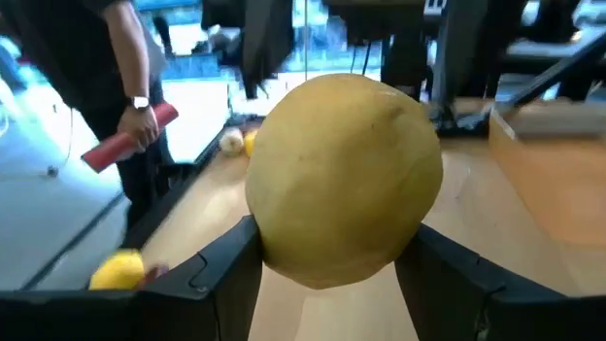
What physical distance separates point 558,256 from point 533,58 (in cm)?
59.5

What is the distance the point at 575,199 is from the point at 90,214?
7.453 ft

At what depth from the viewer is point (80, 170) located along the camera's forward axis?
7.832 ft

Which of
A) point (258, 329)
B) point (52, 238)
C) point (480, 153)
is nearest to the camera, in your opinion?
point (258, 329)

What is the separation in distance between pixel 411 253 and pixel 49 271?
80.65 inches

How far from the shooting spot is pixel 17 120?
3368mm

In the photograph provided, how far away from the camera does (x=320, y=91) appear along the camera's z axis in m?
0.08

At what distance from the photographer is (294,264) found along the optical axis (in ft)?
0.29

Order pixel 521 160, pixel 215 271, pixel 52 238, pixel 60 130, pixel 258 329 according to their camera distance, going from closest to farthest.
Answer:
pixel 215 271, pixel 258 329, pixel 521 160, pixel 52 238, pixel 60 130

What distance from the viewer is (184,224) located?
467 mm

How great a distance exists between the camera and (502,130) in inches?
18.77

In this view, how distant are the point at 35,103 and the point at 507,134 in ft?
15.39

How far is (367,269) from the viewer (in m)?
0.09

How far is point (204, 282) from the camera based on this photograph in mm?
62

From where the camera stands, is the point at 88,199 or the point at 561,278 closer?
the point at 561,278

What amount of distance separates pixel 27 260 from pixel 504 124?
2.20 m

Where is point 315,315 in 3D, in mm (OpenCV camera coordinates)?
(13, 152, 328)

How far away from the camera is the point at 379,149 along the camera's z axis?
7.4cm

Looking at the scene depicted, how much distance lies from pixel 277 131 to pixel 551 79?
589 millimetres

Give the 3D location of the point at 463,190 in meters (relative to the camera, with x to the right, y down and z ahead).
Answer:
(0.238, 0.030, 0.462)

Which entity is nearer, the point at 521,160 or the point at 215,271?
the point at 215,271

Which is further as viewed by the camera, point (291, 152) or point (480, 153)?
point (480, 153)

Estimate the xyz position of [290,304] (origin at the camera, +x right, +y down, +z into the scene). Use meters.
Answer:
(-0.013, 0.146, 0.342)
